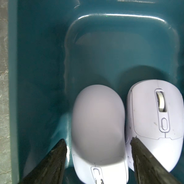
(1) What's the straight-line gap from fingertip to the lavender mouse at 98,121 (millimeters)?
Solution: About 21 millimetres straight-line.
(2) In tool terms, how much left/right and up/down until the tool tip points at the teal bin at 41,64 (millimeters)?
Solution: Move the gripper 49 millimetres to the left and 65 millimetres up.
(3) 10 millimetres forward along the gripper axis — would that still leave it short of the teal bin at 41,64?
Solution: yes
